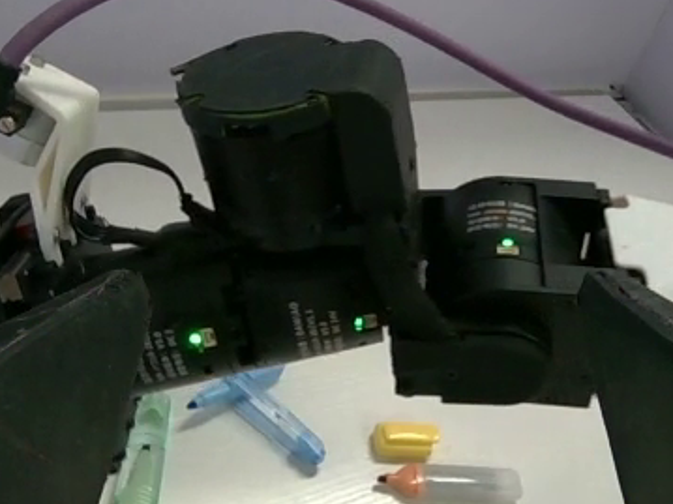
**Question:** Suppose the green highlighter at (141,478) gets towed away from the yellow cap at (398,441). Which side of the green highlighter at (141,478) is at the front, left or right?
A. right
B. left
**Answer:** B

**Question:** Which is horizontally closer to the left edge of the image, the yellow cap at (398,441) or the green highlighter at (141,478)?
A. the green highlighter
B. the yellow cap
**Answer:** A

